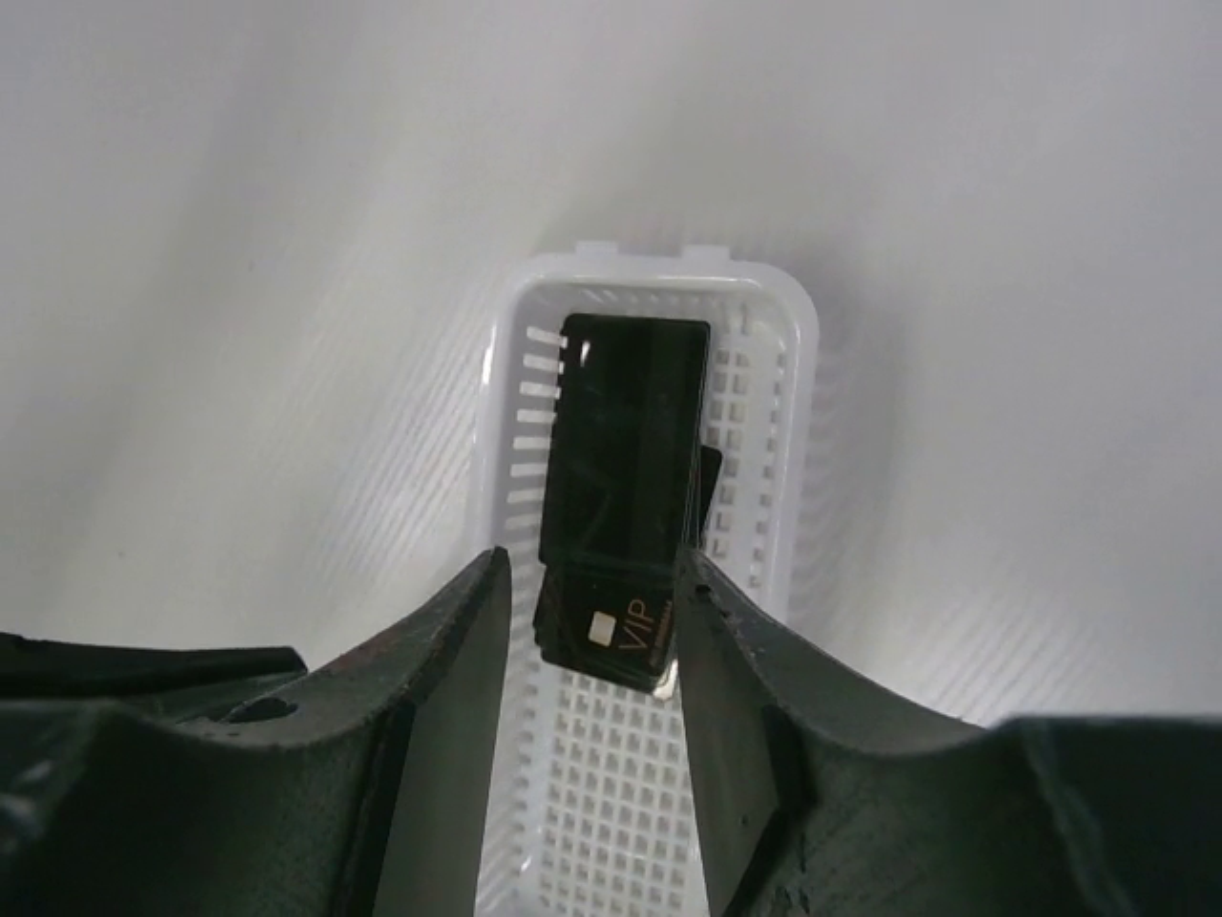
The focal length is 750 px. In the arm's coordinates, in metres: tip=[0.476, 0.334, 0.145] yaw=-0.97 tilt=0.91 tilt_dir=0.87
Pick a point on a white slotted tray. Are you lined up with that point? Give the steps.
White slotted tray: at (592, 826)
Going straight down, the gripper lands at: (703, 522)
Error right in the image: about -0.044 m
Error up in the image: about -0.119 m
Image right, in the arm's axes = (cos(yaw), sin(yaw)) = (cos(-0.97), sin(-0.97)) = (0.565, -0.825)
Image up, in the arm's axes = (-sin(yaw), cos(yaw)) = (0.825, 0.565)
Move = error right * image right + error up * image up = -0.044 * (0.565, -0.825) + (-0.119) * (0.825, 0.565) = (-0.123, -0.031) m
Goal = tip + move = (0.476, 0.334) + (-0.123, -0.031) = (0.353, 0.303) m
Distance to move = sqrt((-0.123)^2 + (-0.031)^2) = 0.127 m
Lined up (within 0.02 m)? 0.127 >= 0.02, so no
